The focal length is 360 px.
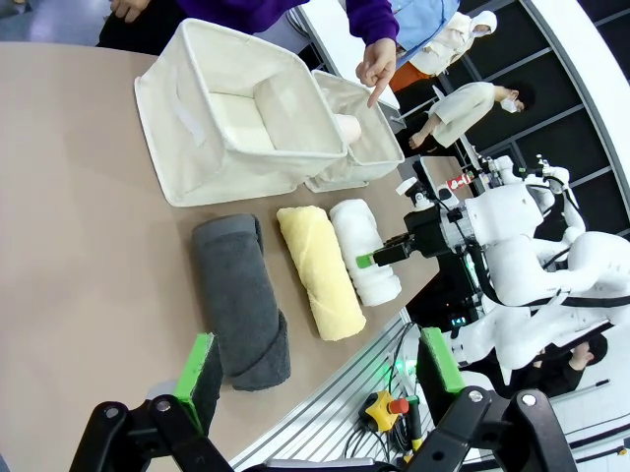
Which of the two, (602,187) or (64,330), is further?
(602,187)

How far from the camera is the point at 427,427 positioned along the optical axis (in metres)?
1.00

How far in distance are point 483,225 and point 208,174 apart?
1.448 feet

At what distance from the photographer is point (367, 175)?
0.77m

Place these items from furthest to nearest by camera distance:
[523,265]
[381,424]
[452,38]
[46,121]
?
[452,38] > [381,424] > [523,265] > [46,121]

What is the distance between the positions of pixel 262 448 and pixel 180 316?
1.082 feet

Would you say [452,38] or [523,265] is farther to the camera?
[452,38]

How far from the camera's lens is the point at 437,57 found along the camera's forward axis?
8.204 ft

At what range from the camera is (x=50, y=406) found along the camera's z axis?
0.24 meters

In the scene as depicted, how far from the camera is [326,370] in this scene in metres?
0.55

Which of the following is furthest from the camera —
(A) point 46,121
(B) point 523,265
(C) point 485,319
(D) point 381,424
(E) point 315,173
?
(C) point 485,319

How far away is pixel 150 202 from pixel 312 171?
27.4 cm

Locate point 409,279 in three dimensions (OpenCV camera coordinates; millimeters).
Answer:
(247, 100, 908)

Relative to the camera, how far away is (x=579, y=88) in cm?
302.2

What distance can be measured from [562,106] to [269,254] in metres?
4.38

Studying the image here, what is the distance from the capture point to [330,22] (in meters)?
1.30

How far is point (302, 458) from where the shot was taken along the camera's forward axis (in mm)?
609

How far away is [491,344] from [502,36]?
165.38 inches

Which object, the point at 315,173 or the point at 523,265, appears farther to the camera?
the point at 315,173

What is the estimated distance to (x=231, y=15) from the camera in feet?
2.09

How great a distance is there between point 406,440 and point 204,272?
30.38 inches

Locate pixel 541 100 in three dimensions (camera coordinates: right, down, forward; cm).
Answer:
(271.3, -168.1, 342.1)

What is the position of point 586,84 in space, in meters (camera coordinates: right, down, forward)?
(3.110, -1.804, 2.940)
